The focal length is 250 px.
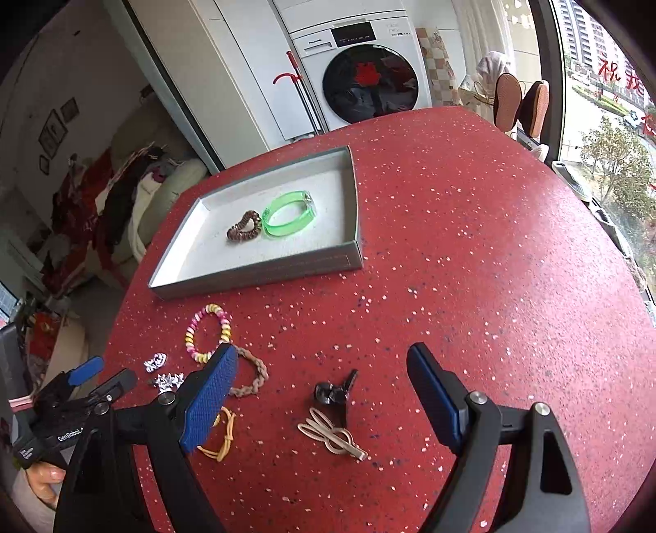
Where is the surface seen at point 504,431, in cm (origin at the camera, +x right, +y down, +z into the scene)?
(6.0, 4.9, 5.4)

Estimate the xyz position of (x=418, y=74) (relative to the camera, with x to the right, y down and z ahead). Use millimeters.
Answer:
(495, -1045, 890)

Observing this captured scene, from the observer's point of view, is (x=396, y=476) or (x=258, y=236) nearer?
(x=396, y=476)

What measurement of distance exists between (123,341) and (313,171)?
1.376ft

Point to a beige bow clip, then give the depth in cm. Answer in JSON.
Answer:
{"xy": [331, 437], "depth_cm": 15.4}

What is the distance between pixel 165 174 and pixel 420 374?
1.364m

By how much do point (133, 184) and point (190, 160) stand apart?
33.7 centimetres

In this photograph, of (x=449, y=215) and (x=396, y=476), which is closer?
(x=396, y=476)

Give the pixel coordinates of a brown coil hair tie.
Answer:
[244,227]

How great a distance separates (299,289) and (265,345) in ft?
0.210

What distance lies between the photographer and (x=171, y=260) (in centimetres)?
34.2

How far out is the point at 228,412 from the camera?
0.187 m

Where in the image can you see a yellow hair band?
(221, 437)

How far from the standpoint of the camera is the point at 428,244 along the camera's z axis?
227 mm

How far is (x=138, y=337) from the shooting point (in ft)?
0.989

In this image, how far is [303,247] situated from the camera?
278 millimetres

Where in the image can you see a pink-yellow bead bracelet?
(206, 333)

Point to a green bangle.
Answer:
(288,213)

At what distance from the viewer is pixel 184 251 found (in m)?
0.369

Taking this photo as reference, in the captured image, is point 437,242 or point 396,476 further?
point 437,242

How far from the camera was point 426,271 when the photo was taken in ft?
0.693

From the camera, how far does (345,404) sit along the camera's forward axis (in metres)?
0.155

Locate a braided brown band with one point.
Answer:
(256,376)
